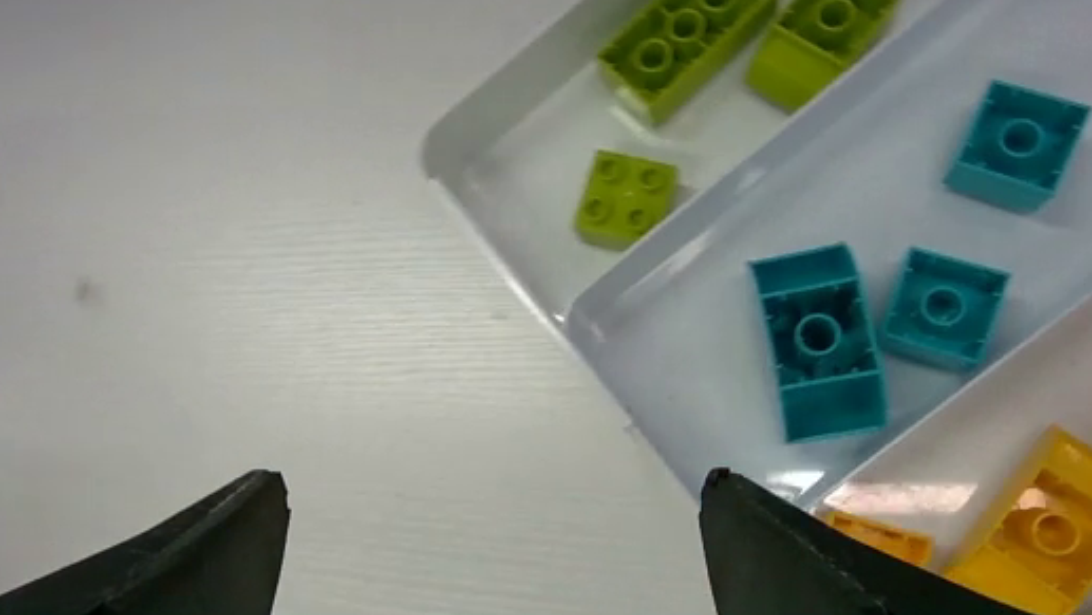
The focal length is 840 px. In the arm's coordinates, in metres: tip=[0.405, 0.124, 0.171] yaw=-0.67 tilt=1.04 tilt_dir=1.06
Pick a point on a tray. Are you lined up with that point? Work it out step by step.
Tray: pixel (455, 140)
Going straight down, the gripper lands at: (611, 499)
Offset right in the image ≈ -0.054 m
Offset up in the image ≈ 0.138 m
Image right, in the arm's axes = (cos(yaw), sin(yaw)) = (cos(-0.67), sin(-0.67)) = (0.784, -0.621)
Image up, in the arm's axes = (-sin(yaw), cos(yaw)) = (0.621, 0.784)
Move = offset right · image right + offset up · image up = -0.054 · (0.784, -0.621) + 0.138 · (0.621, 0.784) = (0.043, 0.142) m
New position = tip + move = (0.405, 0.124) + (0.043, 0.142) = (0.448, 0.266) m
Length of the move = √(0.043² + 0.142²) = 0.148 m
Lined up (within 0.02 m)? 0.148 ≥ 0.02, so no
